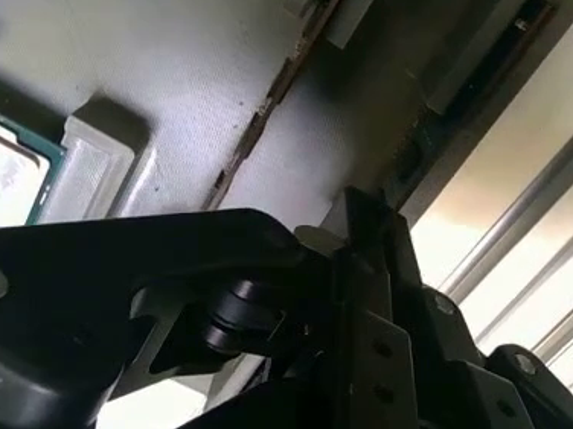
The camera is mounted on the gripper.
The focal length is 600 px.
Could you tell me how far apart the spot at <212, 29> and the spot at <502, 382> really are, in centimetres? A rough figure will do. It comes to 10 cm.
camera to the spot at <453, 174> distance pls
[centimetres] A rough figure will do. Maybe 16 cm.
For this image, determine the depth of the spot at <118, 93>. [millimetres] Close to 154 mm.
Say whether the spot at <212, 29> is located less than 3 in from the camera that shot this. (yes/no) No
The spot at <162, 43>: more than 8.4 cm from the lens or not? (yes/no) Yes
